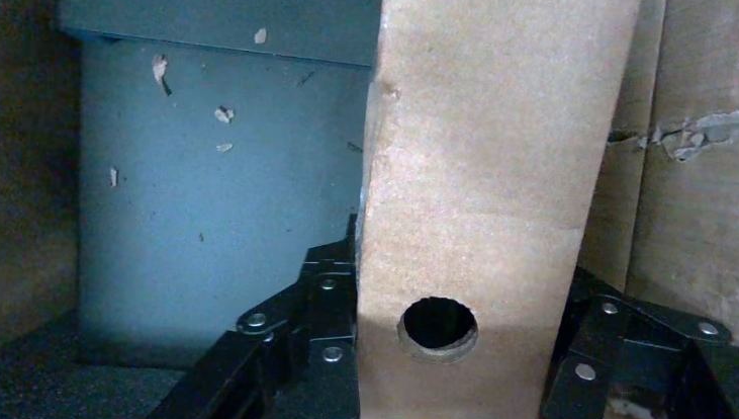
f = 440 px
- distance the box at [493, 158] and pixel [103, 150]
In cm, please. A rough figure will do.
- 23 cm.
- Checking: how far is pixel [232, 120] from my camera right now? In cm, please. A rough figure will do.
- 24 cm.
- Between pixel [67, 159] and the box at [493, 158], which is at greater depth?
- Pixel [67, 159].
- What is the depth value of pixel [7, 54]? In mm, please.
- 235 mm.
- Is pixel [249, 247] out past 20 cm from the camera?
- Yes.
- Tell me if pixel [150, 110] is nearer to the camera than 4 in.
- No.
